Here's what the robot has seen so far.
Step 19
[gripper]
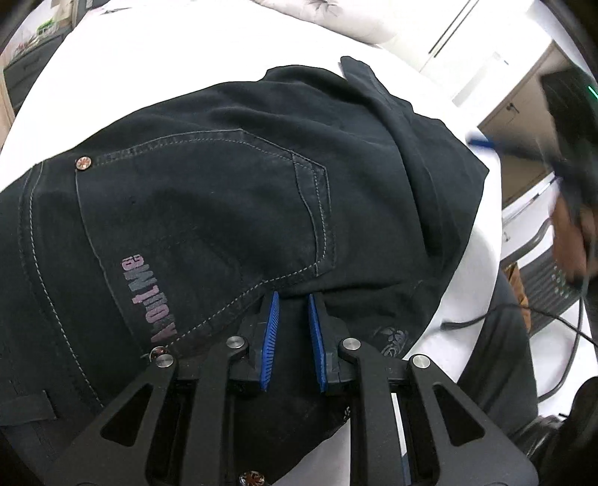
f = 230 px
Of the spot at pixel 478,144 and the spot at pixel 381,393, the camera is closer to the spot at pixel 381,393.
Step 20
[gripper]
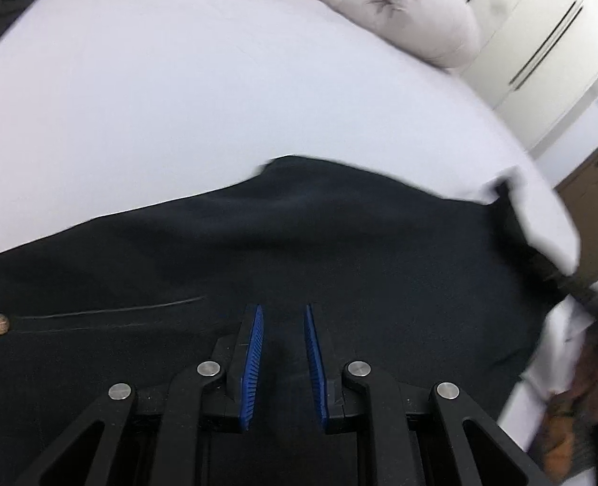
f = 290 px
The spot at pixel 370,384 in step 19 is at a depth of 5.6 centimetres.
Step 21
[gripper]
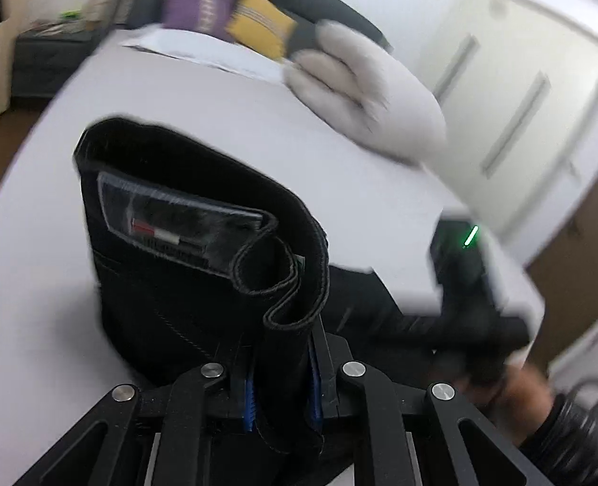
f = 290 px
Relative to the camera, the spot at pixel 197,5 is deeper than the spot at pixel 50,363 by 95.7 centimetres.
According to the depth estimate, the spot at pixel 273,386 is 9.1 centimetres from the camera.
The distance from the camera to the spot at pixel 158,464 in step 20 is 4.2 centimetres.
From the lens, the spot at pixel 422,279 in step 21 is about 71.0 centimetres away.
